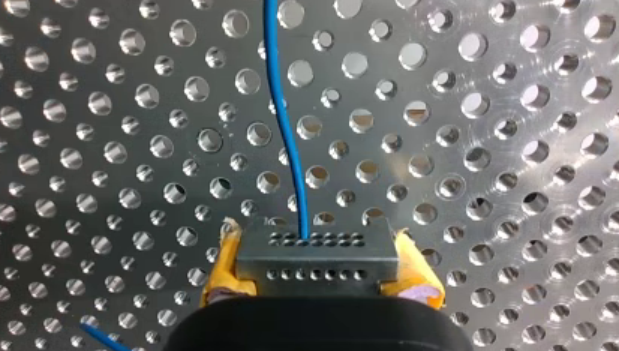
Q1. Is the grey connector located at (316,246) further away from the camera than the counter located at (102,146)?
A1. No

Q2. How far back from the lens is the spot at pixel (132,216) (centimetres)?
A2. About 19.4 centimetres

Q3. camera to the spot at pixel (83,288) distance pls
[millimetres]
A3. About 209 millimetres

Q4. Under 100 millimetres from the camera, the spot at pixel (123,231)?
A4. No

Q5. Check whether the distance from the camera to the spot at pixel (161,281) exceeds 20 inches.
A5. No

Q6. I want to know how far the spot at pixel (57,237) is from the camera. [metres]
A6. About 0.201 metres

